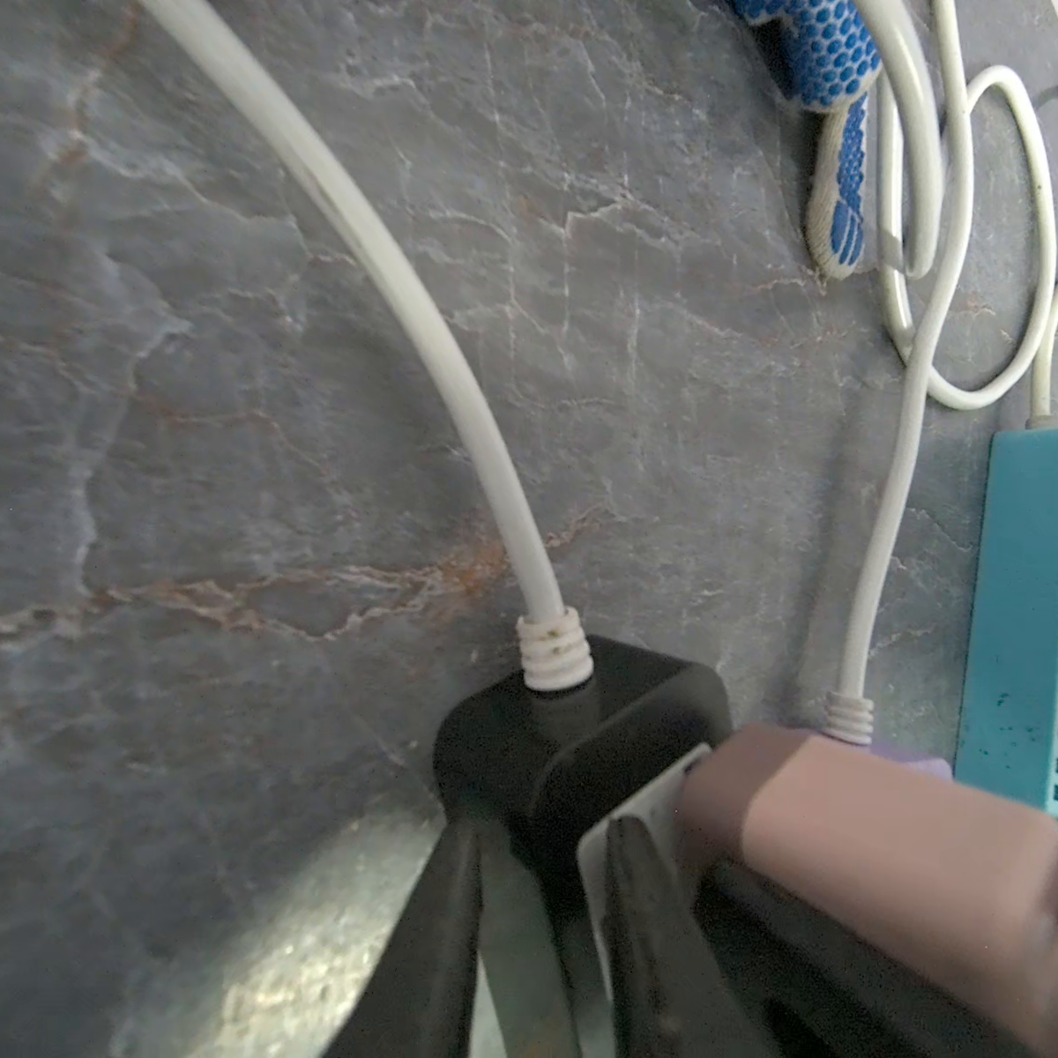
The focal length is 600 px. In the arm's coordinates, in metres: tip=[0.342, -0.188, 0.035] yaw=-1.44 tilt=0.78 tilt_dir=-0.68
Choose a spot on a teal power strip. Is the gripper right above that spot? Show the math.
Teal power strip: pixel (1025, 729)
Where the gripper would land: (524, 864)
Error right in the picture: about 0.242 m
Error up in the picture: about -0.021 m, after correcting for the viewing angle (in raw pixels, the point is above the landing spot)
Picture right, in the arm's axes = (cos(yaw), sin(yaw)) = (cos(-1.44), sin(-1.44)) = (0.130, -0.991)
Picture up, in the arm's axes = (-sin(yaw), cos(yaw)) = (0.991, 0.130)
Move = error right * picture right + error up * picture up = 0.242 * (0.130, -0.991) + (-0.021) * (0.991, 0.130) = (0.011, -0.243) m
New position = tip + move = (0.342, -0.188) + (0.011, -0.243) = (0.353, -0.431) m
Length of the move = sqrt(0.011^2 + (-0.243)^2) = 0.243 m
Lined up (within 0.02 m)? 0.243 >= 0.02, so no
